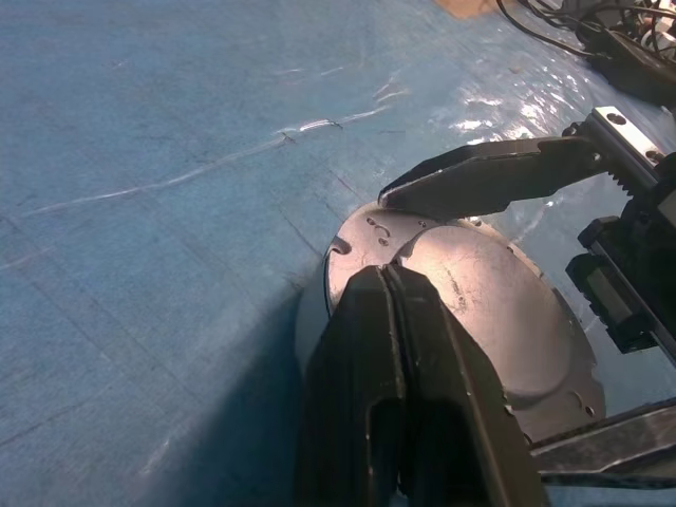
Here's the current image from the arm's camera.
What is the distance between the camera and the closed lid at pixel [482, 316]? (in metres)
It's about 0.117 m away.
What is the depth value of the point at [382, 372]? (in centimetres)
Roughly 6.2 cm.
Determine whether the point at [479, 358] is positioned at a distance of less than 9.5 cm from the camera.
Yes.
